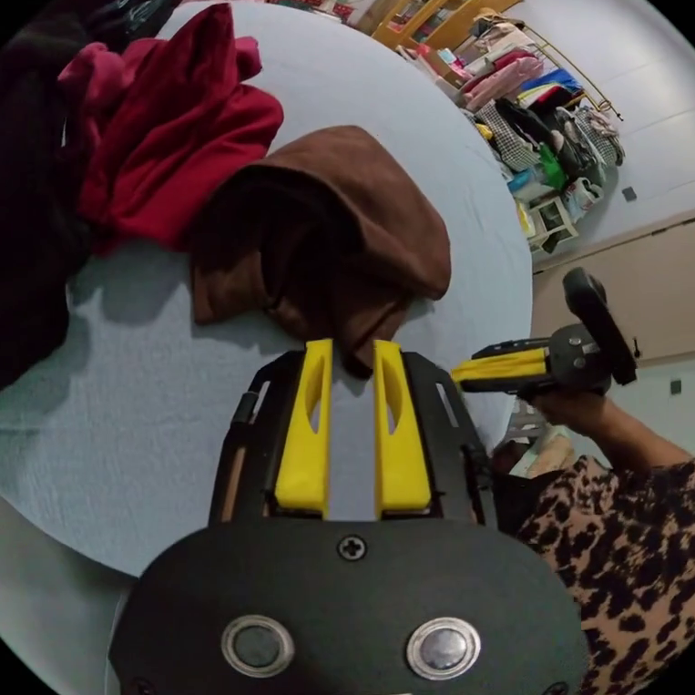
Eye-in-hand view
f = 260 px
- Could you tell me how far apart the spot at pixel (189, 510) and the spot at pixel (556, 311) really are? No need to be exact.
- Around 115 inches
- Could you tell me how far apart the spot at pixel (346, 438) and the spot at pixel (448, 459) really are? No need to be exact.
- Around 8 inches
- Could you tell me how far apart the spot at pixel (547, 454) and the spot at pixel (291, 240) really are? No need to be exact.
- Around 78 inches
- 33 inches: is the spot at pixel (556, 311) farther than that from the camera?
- Yes
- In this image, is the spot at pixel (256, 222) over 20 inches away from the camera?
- No
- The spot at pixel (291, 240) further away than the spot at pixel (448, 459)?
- Yes
